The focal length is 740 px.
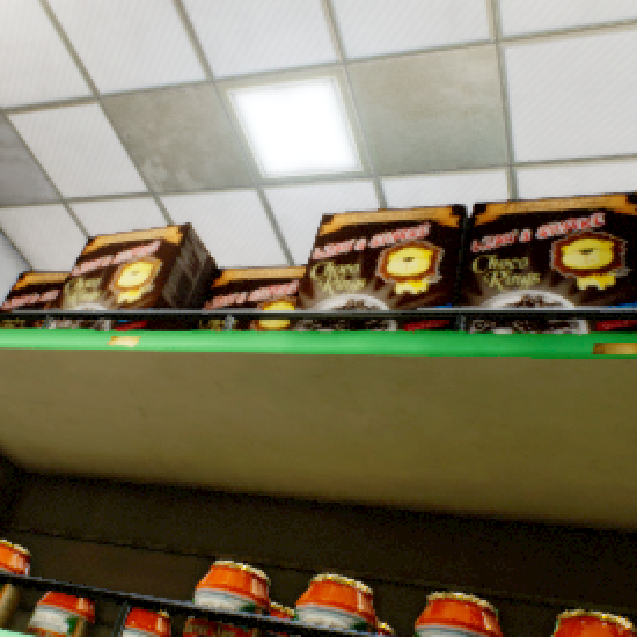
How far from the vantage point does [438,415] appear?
1.39 meters

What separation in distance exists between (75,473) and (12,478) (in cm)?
21

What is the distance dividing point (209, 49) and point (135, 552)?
3533 mm

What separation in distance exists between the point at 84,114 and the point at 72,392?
4074 mm

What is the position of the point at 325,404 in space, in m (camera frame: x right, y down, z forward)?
(0.01, 0.17, 1.45)

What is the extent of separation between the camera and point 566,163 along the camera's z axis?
15.4 ft

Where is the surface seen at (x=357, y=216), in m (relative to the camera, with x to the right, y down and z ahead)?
(0.08, -0.22, 1.64)

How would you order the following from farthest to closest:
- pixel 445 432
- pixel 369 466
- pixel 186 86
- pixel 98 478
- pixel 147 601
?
pixel 186 86 → pixel 98 478 → pixel 369 466 → pixel 445 432 → pixel 147 601

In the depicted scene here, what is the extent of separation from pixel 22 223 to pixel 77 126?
4.83ft

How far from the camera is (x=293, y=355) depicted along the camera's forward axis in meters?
1.33

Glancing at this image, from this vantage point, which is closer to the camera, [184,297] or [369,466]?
[369,466]

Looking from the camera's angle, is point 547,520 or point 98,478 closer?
point 547,520

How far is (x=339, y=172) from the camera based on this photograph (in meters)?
5.15

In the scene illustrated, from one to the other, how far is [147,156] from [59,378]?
4090 millimetres

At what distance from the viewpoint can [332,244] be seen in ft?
5.26

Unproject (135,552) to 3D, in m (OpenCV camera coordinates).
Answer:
(-0.47, 0.60, 1.87)

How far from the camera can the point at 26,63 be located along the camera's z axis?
16.3 feet

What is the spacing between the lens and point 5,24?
4.73 m

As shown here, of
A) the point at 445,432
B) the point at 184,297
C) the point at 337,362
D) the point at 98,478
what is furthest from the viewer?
the point at 98,478

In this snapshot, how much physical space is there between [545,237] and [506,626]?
79 centimetres

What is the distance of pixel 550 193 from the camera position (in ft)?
16.1

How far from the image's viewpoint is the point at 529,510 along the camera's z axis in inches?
63.5

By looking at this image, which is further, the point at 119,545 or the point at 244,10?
the point at 244,10
